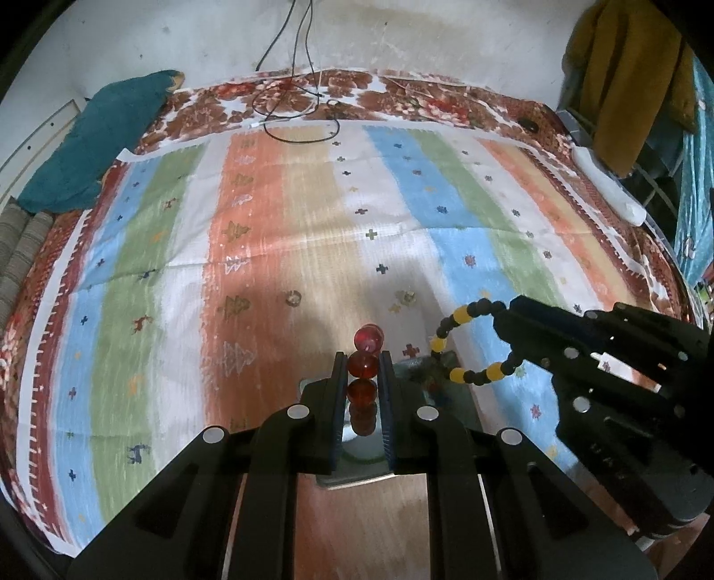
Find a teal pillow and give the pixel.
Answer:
(103, 143)

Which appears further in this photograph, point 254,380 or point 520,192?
point 520,192

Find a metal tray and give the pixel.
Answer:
(357, 478)

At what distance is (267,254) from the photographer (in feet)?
1.113

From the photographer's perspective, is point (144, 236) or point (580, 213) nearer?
point (144, 236)

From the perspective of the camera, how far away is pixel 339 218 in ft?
1.277

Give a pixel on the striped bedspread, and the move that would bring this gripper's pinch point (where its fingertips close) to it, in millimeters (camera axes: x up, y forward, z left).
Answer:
(313,214), offset (152, 258, 71)

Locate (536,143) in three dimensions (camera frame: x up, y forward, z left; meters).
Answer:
(0.550, 0.741, -0.639)

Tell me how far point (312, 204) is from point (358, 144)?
0.746 ft

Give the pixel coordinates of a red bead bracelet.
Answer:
(362, 388)

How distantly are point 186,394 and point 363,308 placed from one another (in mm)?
220

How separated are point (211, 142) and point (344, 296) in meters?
0.509

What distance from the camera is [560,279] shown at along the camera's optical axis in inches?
15.23

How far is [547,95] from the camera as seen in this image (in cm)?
79.5

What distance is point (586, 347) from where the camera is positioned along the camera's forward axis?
0.296 feet

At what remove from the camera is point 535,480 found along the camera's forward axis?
4.8 centimetres

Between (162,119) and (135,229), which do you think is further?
(162,119)

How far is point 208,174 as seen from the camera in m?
0.423

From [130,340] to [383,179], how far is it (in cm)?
46.8

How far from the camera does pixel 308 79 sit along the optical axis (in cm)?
66.8

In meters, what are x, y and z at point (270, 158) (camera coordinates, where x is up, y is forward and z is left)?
(0.263, 0.463, 0.176)
